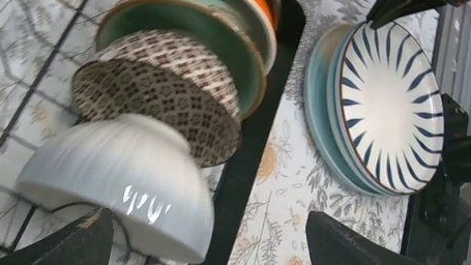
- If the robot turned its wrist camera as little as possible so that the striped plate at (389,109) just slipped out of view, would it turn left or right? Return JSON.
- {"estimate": "left"}
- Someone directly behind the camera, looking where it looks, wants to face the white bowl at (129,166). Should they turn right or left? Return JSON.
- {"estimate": "left"}
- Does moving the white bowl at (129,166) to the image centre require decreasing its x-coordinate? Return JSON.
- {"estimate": "no"}
